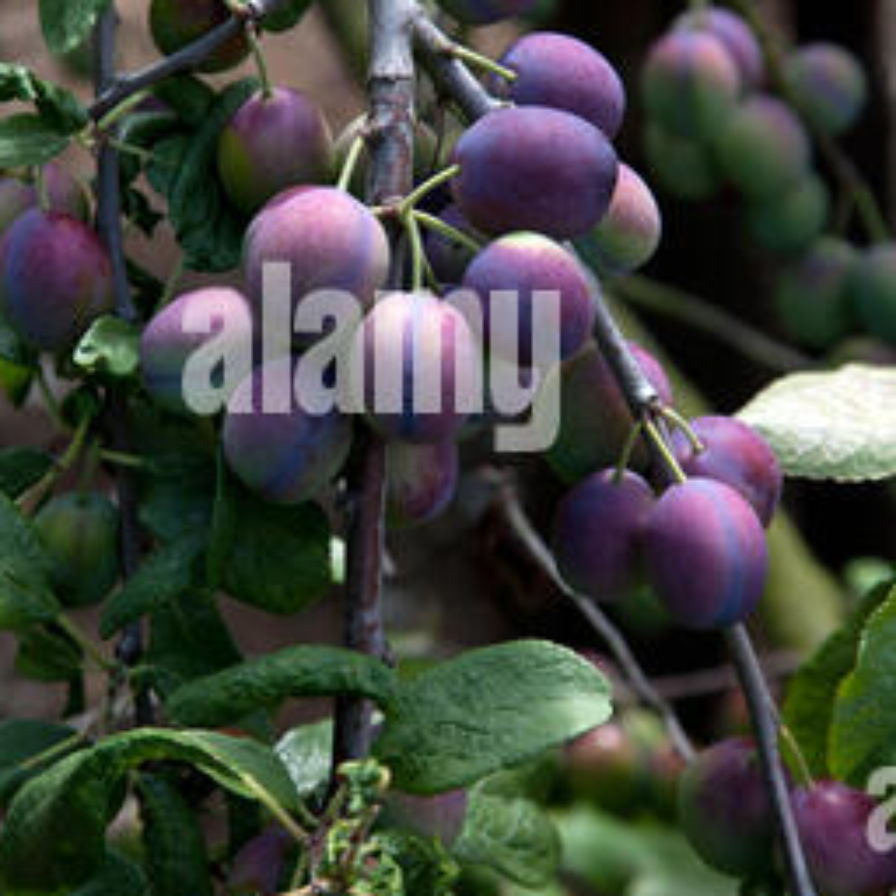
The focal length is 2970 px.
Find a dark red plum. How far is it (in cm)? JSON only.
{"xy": [533, 173], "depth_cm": 74.0}
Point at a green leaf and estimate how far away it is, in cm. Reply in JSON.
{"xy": [96, 792], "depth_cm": 74.8}
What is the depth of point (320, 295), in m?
0.738
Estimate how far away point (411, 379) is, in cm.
71.7
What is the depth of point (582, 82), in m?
0.784
